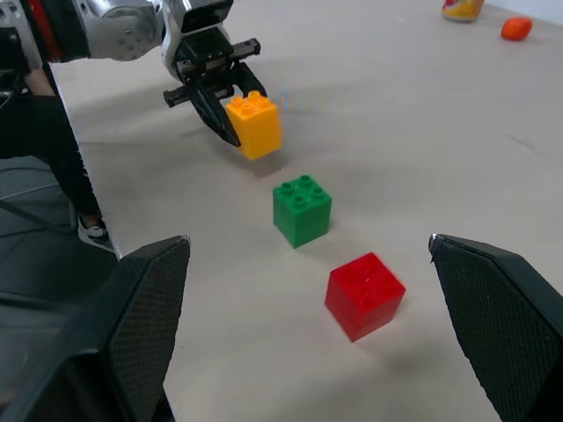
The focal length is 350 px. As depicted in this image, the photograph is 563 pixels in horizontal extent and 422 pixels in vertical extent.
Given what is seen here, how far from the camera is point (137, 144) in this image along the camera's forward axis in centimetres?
34.1

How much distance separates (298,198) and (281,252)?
0.139 feet

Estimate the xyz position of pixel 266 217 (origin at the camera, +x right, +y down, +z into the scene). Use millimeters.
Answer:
(-9, 5, 272)

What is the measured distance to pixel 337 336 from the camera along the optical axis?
20.4 centimetres

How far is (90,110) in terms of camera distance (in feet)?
1.268

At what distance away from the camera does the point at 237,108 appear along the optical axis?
0.265 meters

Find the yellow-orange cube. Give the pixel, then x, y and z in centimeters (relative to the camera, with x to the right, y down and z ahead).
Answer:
(252,125), at (-1.9, -6.4, 26.1)

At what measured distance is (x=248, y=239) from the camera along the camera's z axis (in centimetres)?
25.7

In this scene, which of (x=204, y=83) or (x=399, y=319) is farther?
(x=204, y=83)

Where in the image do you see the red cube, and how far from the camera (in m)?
(362, 293), 0.185 m

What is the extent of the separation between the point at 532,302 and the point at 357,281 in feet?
0.420

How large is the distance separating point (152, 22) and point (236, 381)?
0.293 metres

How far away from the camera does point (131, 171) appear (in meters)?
0.312

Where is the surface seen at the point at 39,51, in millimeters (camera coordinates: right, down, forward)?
(-192, -128, 277)

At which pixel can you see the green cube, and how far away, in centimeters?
(302, 211), 22.9 centimeters

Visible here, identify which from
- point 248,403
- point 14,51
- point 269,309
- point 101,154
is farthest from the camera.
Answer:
point 101,154

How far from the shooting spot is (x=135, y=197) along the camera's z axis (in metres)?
0.290

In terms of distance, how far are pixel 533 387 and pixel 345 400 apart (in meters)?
0.133

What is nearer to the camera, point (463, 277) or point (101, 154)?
point (463, 277)

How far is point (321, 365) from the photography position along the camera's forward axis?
0.628 ft
